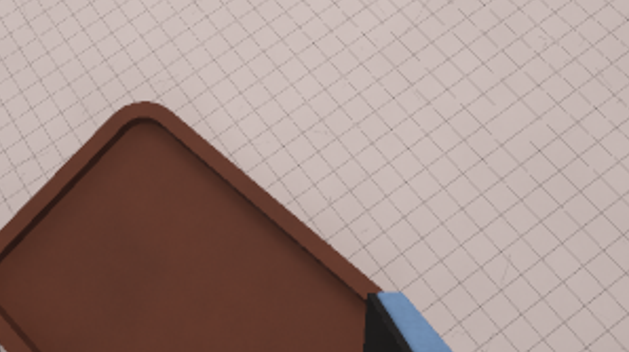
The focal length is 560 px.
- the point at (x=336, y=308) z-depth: 192 mm
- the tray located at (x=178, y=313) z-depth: 184 mm
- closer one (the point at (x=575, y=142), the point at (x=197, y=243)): The point at (x=197, y=243)
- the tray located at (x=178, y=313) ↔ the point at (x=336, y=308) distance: 51 mm
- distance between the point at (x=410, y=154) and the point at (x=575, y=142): 55 mm
